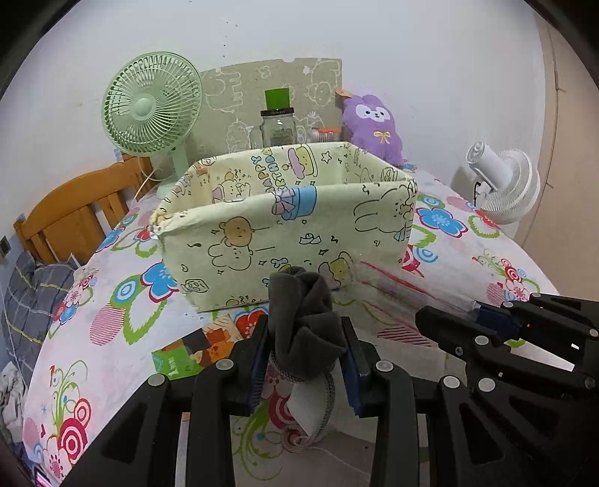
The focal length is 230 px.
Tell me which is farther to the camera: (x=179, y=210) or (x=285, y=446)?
(x=179, y=210)

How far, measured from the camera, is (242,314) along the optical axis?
188mm

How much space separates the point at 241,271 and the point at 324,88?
0.569 meters

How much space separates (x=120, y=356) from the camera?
0.151m

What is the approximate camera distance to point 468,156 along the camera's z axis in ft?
1.764

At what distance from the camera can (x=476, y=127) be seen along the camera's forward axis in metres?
0.551

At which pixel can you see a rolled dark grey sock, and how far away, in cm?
[303, 318], 9.4 cm

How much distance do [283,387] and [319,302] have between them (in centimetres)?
8.0

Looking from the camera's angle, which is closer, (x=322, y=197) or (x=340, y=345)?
(x=340, y=345)

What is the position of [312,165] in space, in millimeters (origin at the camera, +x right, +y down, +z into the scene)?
(13, -117, 262)

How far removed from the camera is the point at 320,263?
17.3 cm

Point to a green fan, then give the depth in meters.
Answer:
(154, 112), 0.276 meters

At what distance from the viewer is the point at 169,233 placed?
127 mm

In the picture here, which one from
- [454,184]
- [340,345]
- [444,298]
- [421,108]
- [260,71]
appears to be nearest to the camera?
[340,345]

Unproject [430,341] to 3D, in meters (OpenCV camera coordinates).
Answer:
(0.102, 0.062, 0.154)

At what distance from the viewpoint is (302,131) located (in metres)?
0.552

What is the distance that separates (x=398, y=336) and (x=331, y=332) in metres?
0.099

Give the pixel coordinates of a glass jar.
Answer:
[279,127]

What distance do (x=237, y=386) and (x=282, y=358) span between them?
0.072 ft

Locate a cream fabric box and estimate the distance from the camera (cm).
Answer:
(285, 232), 14.9 cm

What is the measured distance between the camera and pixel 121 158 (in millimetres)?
464
